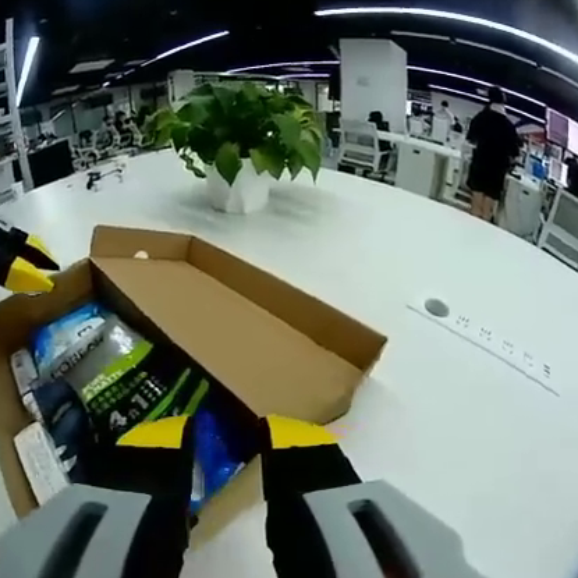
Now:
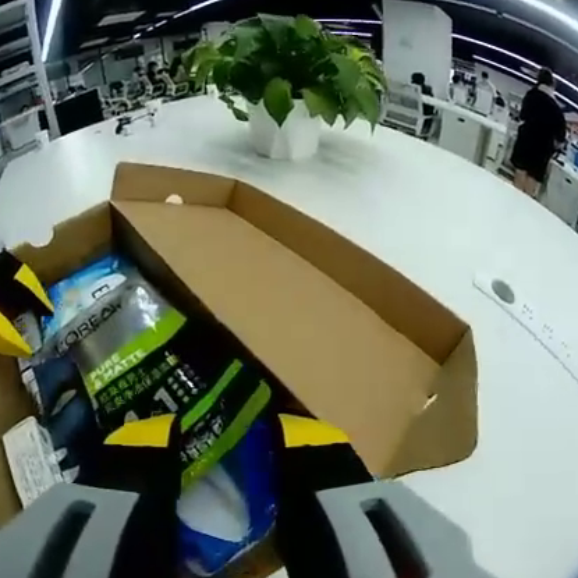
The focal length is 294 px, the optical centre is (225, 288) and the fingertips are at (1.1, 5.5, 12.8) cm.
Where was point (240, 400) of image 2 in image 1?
[189, 395]
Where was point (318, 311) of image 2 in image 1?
[253, 337]
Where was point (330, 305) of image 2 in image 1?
[265, 333]
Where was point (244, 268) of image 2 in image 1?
[196, 308]
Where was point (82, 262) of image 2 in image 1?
[68, 308]
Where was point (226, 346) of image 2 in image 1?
[182, 362]
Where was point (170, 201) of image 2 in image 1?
[138, 256]
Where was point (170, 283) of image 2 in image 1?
[141, 321]
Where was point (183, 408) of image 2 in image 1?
[152, 405]
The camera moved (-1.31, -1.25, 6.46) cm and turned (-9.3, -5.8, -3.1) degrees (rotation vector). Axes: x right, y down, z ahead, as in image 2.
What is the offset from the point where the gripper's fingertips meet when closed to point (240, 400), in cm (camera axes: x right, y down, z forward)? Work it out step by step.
Same point in image 1: (189, 395)
Lens distortion: small
Corrected for the turn = (189, 395) rotated by (9.3, 5.8, 3.1) degrees = (216, 342)
Disparity in y = 342 - 400 = -58 px
Pixels from centre = 342 - 288 = 54 px
Depth = (focal length * move down - pixels from centre * move ahead) / disparity = (294 * (-1.25) - 54 * 6.46) / (-58) = (-367.5 - 348.84) / (-58) = -716.34 / (-58) = 12.4 cm
Right of the camera ~ 0.7 cm
Down from the camera ~ 5.0 cm
Offset = (right, down, depth) - fingertips = (0.7, 5.0, 12.4) - (1.1, 5.5, 12.8) = (-0.4, -0.5, -0.4) cm
Between the fingers? yes
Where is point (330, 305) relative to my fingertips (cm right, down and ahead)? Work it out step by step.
Same point in image 1: (265, 333)
Lens distortion: too large to triangulate
Depth ~ 20.6 cm
Right of the camera ~ 7.8 cm
Down from the camera ~ 1.2 cm
Offset = (right, down, depth) - fingertips = (7.8, 1.2, 20.6) - (1.1, 5.5, 12.8) = (6.7, -4.3, 7.8) cm
Between the fingers? no
